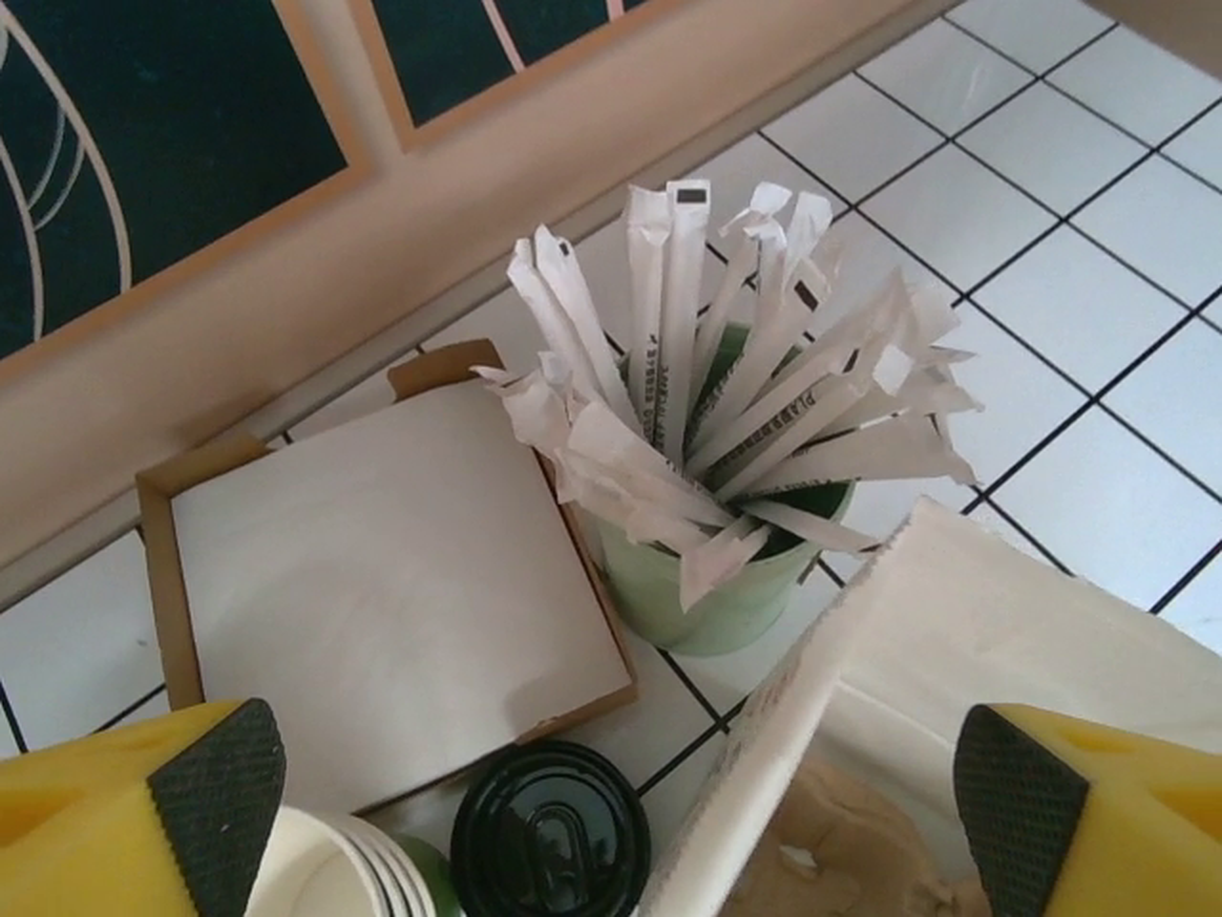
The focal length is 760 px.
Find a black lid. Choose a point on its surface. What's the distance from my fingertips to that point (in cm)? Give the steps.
Where the fingertips would meet: pixel (618, 738), depth ≈ 9.4 cm
Black lid: pixel (548, 841), depth ≈ 34.9 cm
Forward = object depth − fingertip depth = 34.9 − 9.4 = 25.5 cm
Right of the fingertips ≈ -2.9 cm
Down from the fingertips ≈ 14.2 cm
Distance = √(forward² + right² + down²) = √(25.5² + (-2.9)² + 14.2²) = 29.3 cm
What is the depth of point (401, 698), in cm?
37.1
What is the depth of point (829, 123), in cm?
56.2
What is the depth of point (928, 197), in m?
0.526
